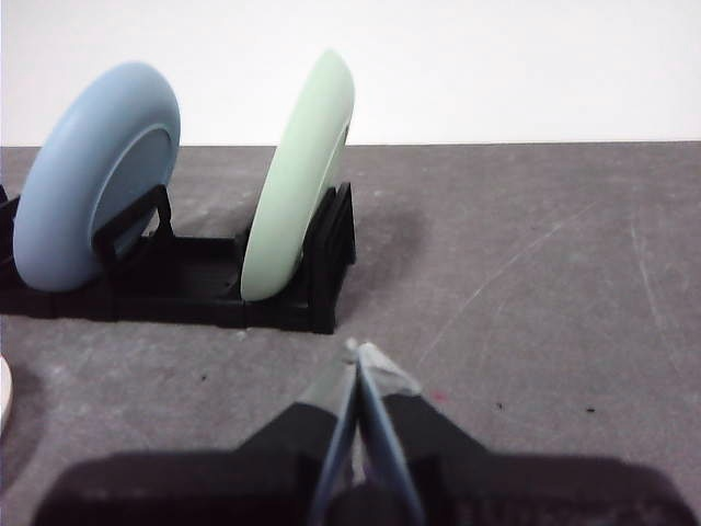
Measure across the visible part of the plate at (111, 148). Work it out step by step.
Real span ≈ 17.7 cm
Edges: (20, 275), (165, 81)
Apparent span = √((165 − 20)² + (275 − 81)²) = 242 px
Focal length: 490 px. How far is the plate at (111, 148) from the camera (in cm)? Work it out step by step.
Distance from the camera = focal length × real span / apparent span = 490 × 17.7 / 242 = 35.8 cm
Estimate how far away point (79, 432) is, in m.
0.303
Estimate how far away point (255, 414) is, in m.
0.309
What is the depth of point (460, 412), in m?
0.302
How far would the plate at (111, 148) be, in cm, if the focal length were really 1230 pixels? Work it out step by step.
Distance from the camera = focal length × real span / apparent span = 1230 × 17.7 / 242 = 90.0 cm
